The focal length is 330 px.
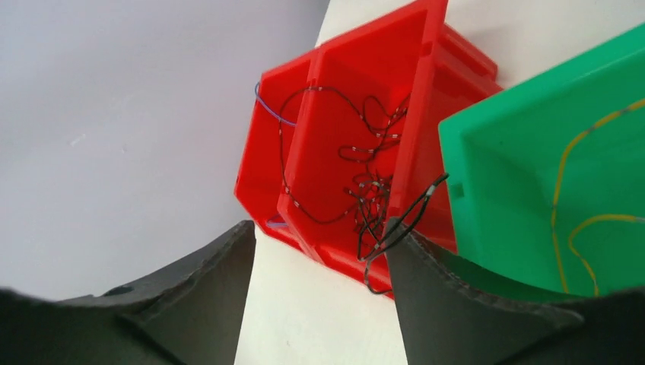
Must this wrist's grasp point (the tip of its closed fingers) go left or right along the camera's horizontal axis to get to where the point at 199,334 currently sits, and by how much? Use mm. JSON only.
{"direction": "left", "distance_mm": 28}

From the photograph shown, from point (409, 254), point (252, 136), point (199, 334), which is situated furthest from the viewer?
point (252, 136)

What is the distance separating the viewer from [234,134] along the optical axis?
0.50 meters

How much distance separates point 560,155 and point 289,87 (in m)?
0.26

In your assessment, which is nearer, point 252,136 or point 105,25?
point 252,136

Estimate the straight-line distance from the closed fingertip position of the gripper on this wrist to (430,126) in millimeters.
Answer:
84

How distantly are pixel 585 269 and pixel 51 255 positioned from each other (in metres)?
0.54

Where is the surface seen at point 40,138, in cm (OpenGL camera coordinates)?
(-32.5, 4.9, -38.5)

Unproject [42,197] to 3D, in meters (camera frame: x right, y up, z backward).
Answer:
(-0.333, -0.021, -0.398)

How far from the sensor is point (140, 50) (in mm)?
415

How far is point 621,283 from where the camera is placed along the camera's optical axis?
0.461 ft

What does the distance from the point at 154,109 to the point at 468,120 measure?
41.7 cm

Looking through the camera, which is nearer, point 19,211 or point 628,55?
point 628,55

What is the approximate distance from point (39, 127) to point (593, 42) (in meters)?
0.52

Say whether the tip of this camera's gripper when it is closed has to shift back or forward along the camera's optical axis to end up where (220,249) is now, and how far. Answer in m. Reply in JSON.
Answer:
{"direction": "back", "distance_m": 0.046}

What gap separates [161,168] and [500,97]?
43.8cm

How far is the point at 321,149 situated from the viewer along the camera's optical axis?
26.9 centimetres

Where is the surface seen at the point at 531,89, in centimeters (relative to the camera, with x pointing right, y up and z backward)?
(8.0, 3.4, -12.0)

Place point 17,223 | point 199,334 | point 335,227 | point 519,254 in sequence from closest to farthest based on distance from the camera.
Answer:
point 199,334
point 519,254
point 335,227
point 17,223

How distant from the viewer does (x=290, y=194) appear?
257 millimetres

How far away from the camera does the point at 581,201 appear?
0.16 meters

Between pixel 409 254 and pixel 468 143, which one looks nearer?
pixel 409 254

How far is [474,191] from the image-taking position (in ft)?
0.43

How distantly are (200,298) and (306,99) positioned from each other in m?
0.21

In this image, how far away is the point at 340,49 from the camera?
0.25 meters

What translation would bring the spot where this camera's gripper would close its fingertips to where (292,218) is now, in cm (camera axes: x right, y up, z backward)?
(-1.9, -1.2, -10.9)

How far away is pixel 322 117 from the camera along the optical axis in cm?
26.7
